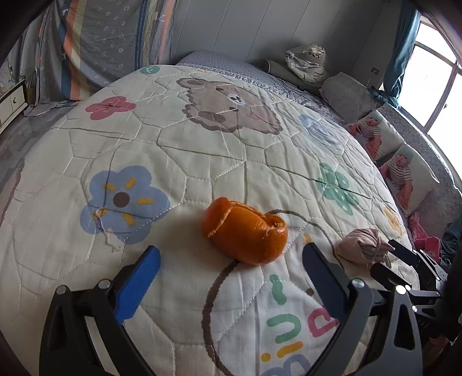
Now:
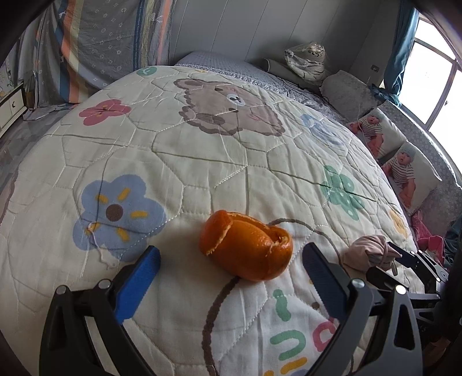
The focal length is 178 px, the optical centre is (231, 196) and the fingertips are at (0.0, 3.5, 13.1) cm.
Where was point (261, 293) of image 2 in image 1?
[258, 276]
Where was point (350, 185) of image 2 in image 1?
[345, 182]
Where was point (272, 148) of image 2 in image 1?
[270, 145]
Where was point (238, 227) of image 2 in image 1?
[237, 213]
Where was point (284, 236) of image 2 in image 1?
[280, 222]
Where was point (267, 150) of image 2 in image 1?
[265, 147]
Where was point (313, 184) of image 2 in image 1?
[309, 180]
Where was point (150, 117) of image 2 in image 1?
[154, 114]
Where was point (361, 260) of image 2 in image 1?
[354, 251]
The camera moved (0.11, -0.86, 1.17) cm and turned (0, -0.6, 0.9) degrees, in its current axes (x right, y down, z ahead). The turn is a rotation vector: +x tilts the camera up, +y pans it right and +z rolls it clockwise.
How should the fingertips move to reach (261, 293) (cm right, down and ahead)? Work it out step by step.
Match in image 1: (258, 276)
Lens distortion: too large to triangulate
Depth by eye ≈ 11.2 cm
Right of the camera ≈ 2.2 cm
Down from the camera ≈ 6.8 cm
From the fingertips = (right, down, depth) − fingertips = (2.2, 6.8, 11.2) − (0.0, 3.5, 13.1) = (2.2, 3.3, -1.9) cm
If I closed now, would that point be between the fingertips? no
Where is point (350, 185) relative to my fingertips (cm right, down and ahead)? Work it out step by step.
Match in image 1: (345, 182)
Lens distortion: too large to triangulate
Depth by eye ≈ 24.5 cm
Right of the camera ≈ 19.8 cm
Down from the camera ≈ -1.9 cm
From the fingertips = (right, down, depth) − fingertips = (19.8, -1.9, 24.5) − (0.0, 3.5, 13.1) = (19.8, -5.4, 11.4) cm
If I closed now, would that point be between the fingertips? no
